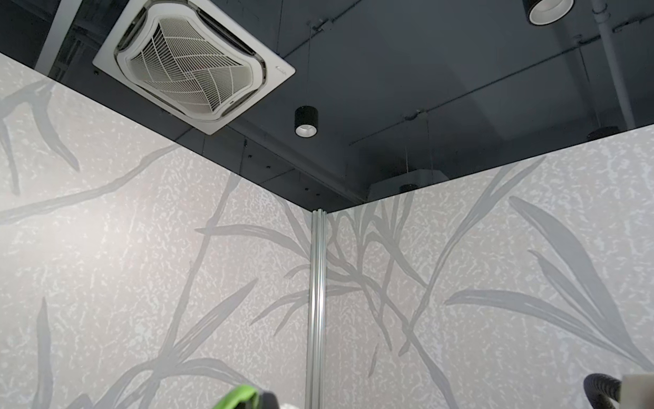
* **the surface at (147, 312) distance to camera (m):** 0.617
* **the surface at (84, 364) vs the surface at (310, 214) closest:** surface at (84, 364)
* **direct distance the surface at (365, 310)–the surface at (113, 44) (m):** 2.043
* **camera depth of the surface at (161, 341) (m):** 0.628
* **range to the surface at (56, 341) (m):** 0.486
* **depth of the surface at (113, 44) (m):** 1.919
